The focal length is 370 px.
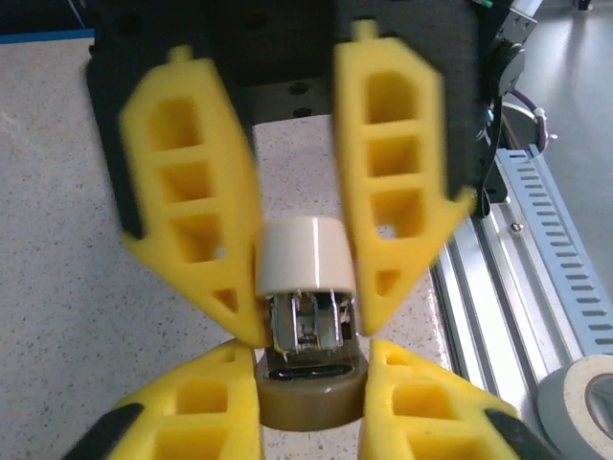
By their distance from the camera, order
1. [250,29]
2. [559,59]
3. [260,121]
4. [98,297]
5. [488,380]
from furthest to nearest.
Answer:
[559,59], [98,297], [488,380], [260,121], [250,29]

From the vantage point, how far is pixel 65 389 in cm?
28.8

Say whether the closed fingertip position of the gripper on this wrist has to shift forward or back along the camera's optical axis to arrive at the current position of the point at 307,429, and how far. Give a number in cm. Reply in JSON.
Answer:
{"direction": "back", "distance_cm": 2.4}

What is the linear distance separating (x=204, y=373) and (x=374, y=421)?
35mm

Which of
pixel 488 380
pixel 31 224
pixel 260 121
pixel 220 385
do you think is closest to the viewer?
pixel 220 385

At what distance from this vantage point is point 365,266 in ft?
0.253

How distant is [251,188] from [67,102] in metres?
0.534

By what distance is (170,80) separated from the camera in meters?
0.074

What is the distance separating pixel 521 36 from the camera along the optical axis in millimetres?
293

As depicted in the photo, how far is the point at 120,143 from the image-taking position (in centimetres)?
7.5

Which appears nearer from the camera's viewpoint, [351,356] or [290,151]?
[351,356]

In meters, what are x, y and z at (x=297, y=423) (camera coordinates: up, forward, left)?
(-0.036, 0.069, 0.002)

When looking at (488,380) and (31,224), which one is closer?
(488,380)

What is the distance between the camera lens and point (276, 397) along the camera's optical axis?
2.65 inches

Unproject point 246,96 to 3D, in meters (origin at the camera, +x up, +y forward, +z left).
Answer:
(0.041, 0.115, 0.018)

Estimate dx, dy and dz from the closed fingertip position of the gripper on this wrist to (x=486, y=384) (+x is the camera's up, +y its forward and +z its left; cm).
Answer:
(-7.9, 17.7, -13.0)

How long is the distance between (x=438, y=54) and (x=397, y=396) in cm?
6.5

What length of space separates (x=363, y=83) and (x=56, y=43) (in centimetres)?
70.3

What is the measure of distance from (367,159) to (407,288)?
2.8cm

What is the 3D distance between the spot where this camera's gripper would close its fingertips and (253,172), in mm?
52

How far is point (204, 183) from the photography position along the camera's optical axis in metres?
0.083

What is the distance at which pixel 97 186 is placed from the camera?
1.335ft

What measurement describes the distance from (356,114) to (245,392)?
56mm

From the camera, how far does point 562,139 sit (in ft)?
1.324

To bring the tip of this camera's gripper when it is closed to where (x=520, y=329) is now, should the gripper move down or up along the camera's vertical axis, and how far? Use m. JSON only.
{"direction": "down", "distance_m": 0.044}

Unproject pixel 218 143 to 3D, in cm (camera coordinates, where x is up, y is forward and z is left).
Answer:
(1.7, 7.5, 1.8)

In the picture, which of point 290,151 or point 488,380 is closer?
point 488,380
